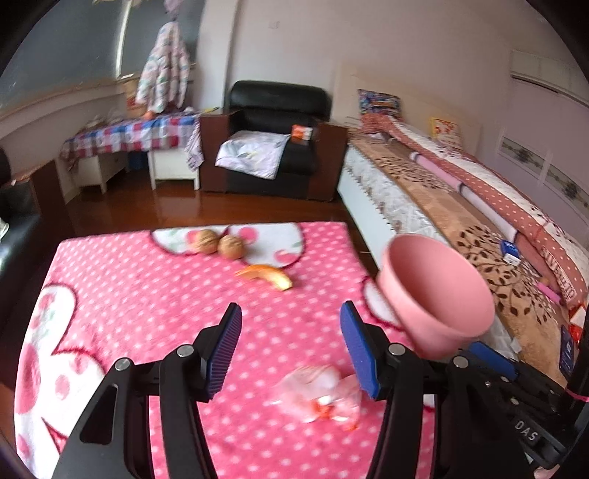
Which is the closer of the two, the point at (201,140) or the point at (399,227)?
=> point at (399,227)
Depth difference? the point at (340,187) vs. the point at (134,250). Use metres. Just the number.
=> 1.18
The point at (335,69) — depth in metres? Just the number.
=> 1.51
Find the depth of the point at (262,60). Use metres. Just the number.
=> 1.42
